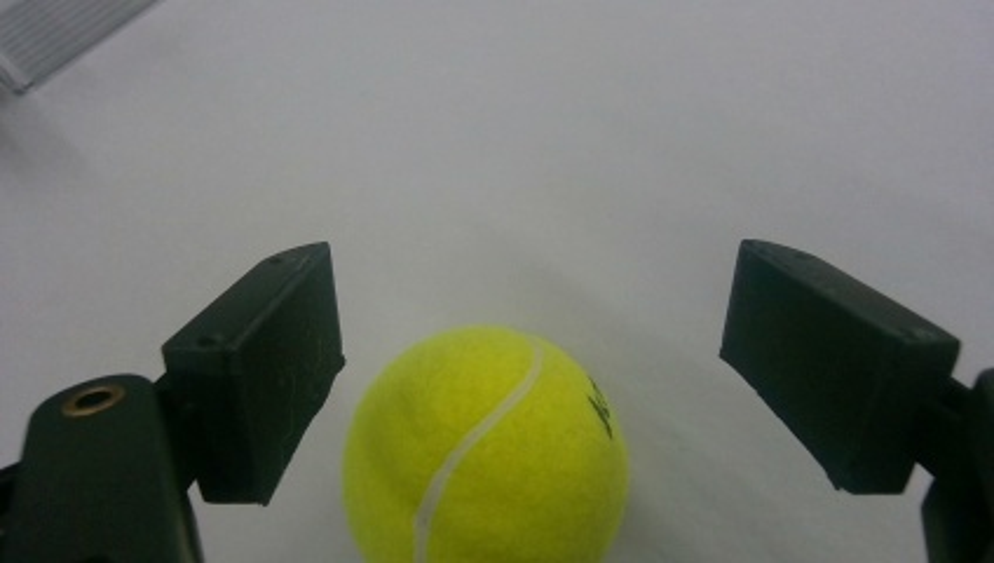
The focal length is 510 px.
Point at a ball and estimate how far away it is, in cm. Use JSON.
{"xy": [488, 451], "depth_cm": 9.5}
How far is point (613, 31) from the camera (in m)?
0.229
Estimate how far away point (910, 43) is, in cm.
19.5
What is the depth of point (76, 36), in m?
0.304
